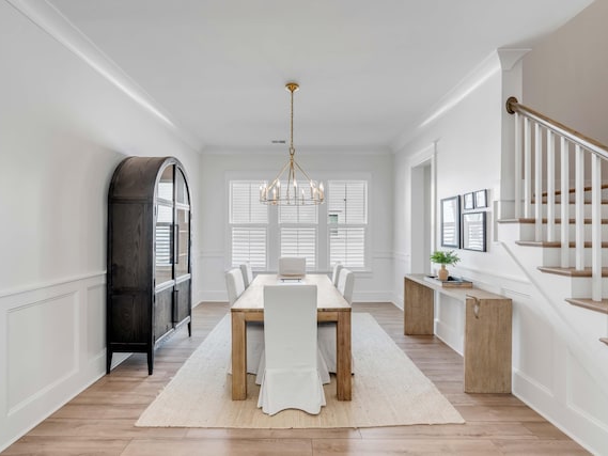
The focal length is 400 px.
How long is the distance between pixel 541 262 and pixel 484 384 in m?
1.22

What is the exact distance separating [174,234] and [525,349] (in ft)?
11.0

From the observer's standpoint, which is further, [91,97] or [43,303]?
[91,97]

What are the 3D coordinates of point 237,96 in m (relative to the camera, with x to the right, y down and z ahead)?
(-0.72, -1.42, 4.31)

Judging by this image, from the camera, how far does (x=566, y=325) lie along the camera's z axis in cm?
241

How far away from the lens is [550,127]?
2679 mm

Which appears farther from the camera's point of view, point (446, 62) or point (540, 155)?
point (446, 62)

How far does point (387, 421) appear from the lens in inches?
106

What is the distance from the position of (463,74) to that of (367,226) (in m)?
3.66

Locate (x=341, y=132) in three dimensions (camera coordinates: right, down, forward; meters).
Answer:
(0.55, -1.41, 5.94)

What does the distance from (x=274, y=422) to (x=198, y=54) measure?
2881mm

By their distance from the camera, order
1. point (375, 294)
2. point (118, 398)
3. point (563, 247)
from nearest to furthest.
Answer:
point (563, 247)
point (118, 398)
point (375, 294)

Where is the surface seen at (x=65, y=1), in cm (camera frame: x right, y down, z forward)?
(-150, -143, 247)

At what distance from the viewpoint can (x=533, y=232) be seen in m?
2.85

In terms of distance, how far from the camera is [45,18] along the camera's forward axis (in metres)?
2.60

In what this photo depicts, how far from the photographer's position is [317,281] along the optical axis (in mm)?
4436

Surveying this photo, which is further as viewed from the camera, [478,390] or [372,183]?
[372,183]

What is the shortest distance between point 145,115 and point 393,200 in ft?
14.1

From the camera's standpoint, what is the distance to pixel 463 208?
413 centimetres

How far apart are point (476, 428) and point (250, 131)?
4.61m

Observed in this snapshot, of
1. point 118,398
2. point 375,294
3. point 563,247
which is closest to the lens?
point 563,247

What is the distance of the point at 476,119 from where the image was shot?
3810 millimetres

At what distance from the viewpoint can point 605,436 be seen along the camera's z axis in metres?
2.34
